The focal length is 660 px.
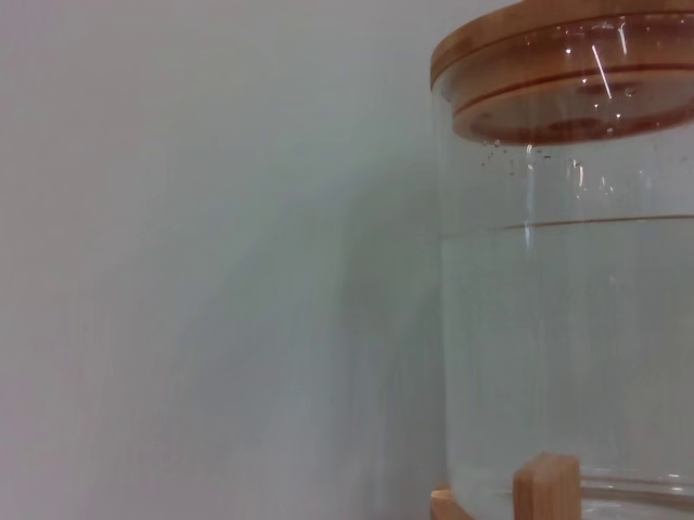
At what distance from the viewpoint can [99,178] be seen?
38.4 centimetres

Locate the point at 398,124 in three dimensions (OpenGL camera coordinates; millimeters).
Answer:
(37, 88, -417)

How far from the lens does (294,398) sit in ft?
1.30

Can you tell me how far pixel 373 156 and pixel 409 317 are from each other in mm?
104

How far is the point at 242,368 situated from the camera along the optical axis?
1.283 ft

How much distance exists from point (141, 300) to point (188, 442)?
86mm

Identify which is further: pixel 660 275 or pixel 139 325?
pixel 139 325

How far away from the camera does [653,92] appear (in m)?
0.27

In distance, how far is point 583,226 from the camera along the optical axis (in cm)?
26.1

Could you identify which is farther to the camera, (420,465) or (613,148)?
(420,465)

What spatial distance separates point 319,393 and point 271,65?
20.3 centimetres

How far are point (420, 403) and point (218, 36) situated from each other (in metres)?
0.26

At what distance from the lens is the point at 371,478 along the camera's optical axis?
403mm

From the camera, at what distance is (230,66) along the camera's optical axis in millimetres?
404

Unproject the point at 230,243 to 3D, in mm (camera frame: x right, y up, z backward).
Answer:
(-66, 12, -395)

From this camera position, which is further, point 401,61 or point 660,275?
point 401,61

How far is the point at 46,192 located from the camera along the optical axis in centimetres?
37.8
